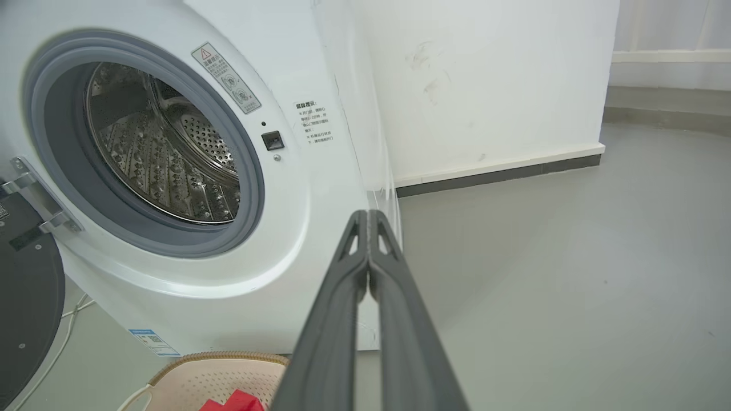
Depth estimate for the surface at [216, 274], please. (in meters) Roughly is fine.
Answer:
0.51 m.
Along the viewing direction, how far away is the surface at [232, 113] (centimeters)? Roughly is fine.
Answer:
34 cm.
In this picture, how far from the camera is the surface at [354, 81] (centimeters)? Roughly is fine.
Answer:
41 cm.
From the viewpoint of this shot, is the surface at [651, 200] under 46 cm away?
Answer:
No.
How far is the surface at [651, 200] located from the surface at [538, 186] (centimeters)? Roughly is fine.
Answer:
29 cm.
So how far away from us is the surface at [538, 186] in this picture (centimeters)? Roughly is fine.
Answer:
92 cm.
